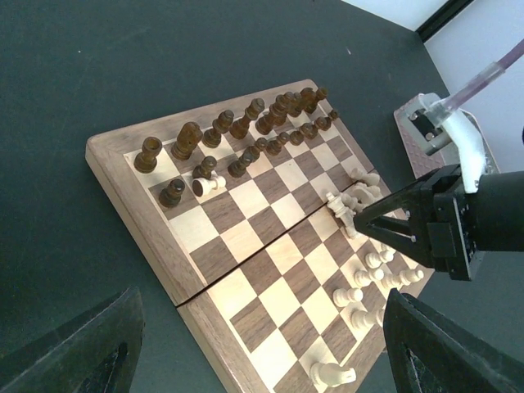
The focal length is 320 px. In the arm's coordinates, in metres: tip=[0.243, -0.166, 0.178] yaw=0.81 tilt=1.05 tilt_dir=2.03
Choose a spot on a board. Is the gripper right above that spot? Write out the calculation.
Board: at (193, 241)
Going straight down, the gripper lands at: (144, 345)
Offset right in the image ~ 0.018 m
Offset up in the image ~ 0.074 m
Image right, in the arm's axes = (cos(yaw), sin(yaw)) = (cos(0.81), sin(0.81)) = (0.689, 0.724)
Image up, in the arm's axes = (-sin(yaw), cos(yaw)) = (-0.724, 0.689)
Move = offset right * image right + offset up * image up = 0.018 * (0.689, 0.724) + 0.074 * (-0.724, 0.689) = (-0.041, 0.064) m
New position = tip + move = (0.243, -0.166) + (-0.041, 0.064) = (0.202, -0.102) m
Length of the move = sqrt((-0.041)**2 + 0.064**2) = 0.076 m
Lined up (within 0.02 m)? 0.076 >= 0.02, so no
